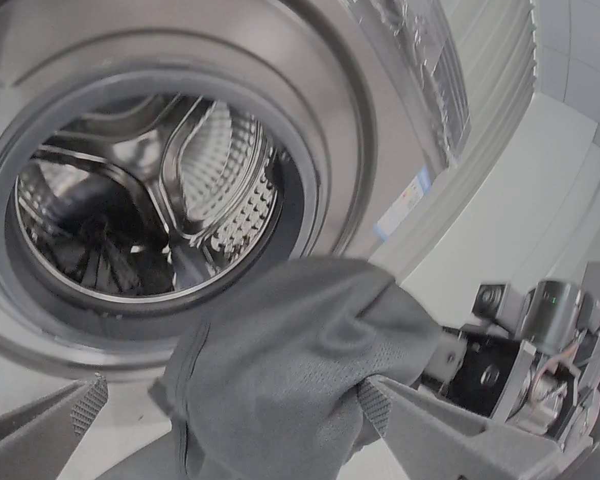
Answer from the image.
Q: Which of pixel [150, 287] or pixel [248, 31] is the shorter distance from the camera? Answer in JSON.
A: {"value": "pixel [248, 31]"}
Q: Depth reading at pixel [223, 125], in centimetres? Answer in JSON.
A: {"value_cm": 46.7}
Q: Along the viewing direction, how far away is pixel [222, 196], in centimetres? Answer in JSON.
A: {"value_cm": 55.8}
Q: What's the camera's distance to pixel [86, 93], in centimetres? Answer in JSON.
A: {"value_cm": 10.7}
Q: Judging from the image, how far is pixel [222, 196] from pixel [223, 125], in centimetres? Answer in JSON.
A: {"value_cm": 15.7}
